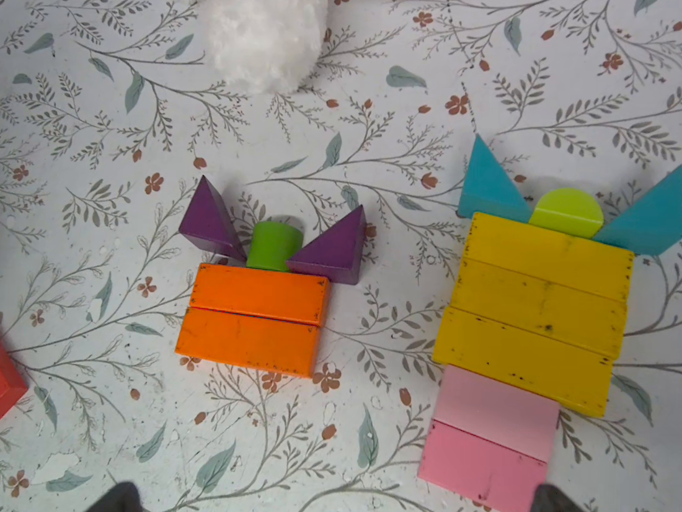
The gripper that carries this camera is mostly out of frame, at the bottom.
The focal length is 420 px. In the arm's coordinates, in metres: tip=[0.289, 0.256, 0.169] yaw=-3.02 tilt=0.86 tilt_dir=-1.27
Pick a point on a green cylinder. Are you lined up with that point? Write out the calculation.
Green cylinder: at (277, 241)
Where the gripper would land if lowered vertically: (392, 475)
Error right in the image ≈ -0.069 m
Error up in the image ≈ 0.132 m
Image right, in the arm's axes = (cos(yaw), sin(yaw)) = (cos(-3.02), sin(-3.02)) = (-0.993, -0.121)
Image up, in the arm's axes = (-sin(yaw), cos(yaw)) = (0.121, -0.993)
Move = error right · image right + error up · image up = -0.069 · (-0.993, -0.121) + 0.132 · (0.121, -0.993) = (0.084, -0.123) m
New position = tip + move = (0.289, 0.256) + (0.084, -0.123) = (0.373, 0.133) m
Length of the move = √(0.084² + (-0.123)²) = 0.149 m
Lined up (within 0.02 m)? 0.149 ≥ 0.02, so no
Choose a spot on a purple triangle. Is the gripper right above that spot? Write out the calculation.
Purple triangle: at (207, 228)
Where the gripper would land if lowered vertically: (392, 475)
Error right in the image ≈ -0.113 m
Error up in the image ≈ 0.138 m
Image right, in the arm's axes = (cos(yaw), sin(yaw)) = (cos(-3.02), sin(-3.02)) = (-0.993, -0.121)
Image up, in the arm's axes = (-sin(yaw), cos(yaw)) = (0.121, -0.993)
Move = error right · image right + error up · image up = -0.113 · (-0.993, -0.121) + 0.138 · (0.121, -0.993) = (0.129, -0.123) m
New position = tip + move = (0.289, 0.256) + (0.129, -0.123) = (0.418, 0.133) m
Length of the move = √(0.129² + (-0.123)²) = 0.178 m
Lined up (within 0.02 m)? 0.178 ≥ 0.02, so no
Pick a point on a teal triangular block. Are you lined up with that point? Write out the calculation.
Teal triangular block: at (649, 228)
Where the gripper would land if lowered vertically: (392, 475)
Error right in the image ≈ 0.144 m
Error up in the image ≈ 0.118 m
Image right, in the arm's axes = (cos(yaw), sin(yaw)) = (cos(-3.02), sin(-3.02)) = (-0.993, -0.121)
Image up, in the arm's axes = (-sin(yaw), cos(yaw)) = (0.121, -0.993)
Move = error right · image right + error up · image up = 0.144 · (-0.993, -0.121) + 0.118 · (0.121, -0.993) = (-0.129, -0.135) m
New position = tip + move = (0.289, 0.256) + (-0.129, -0.135) = (0.160, 0.121) m
Length of the move = √((-0.129)² + (-0.135)²) = 0.187 m
Lined up (within 0.02 m)? 0.187 ≥ 0.02, so no
